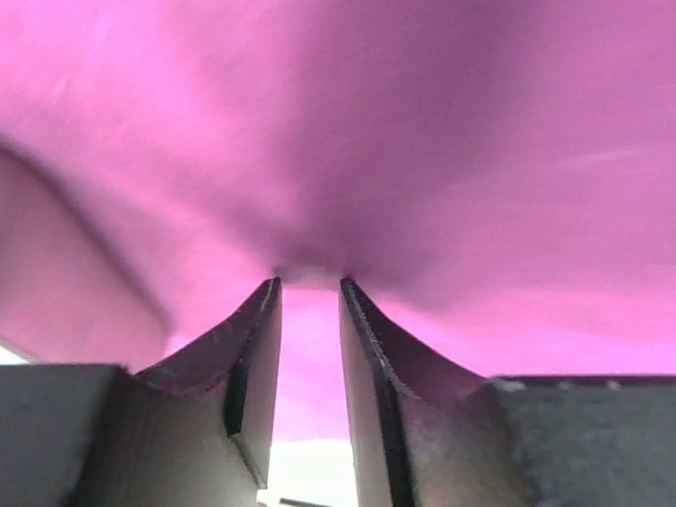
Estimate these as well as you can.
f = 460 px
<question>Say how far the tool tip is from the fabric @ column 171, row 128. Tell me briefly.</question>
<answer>It measures 2.8 inches.</answer>
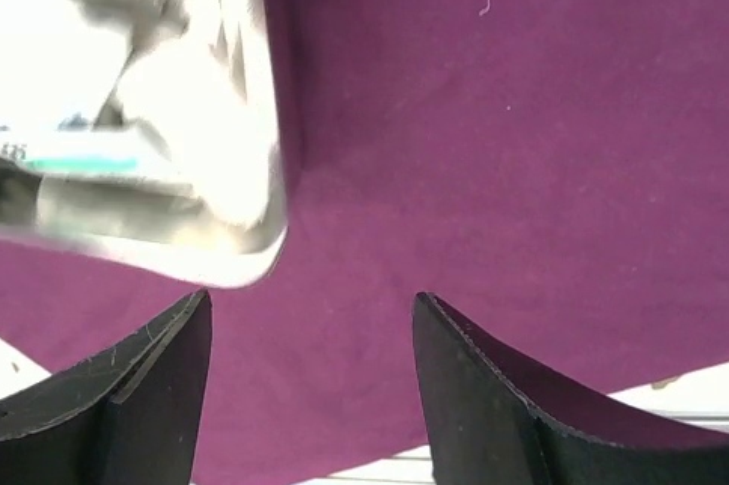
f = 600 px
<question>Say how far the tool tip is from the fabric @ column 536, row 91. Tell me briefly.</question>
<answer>It measures 4.8 inches.</answer>
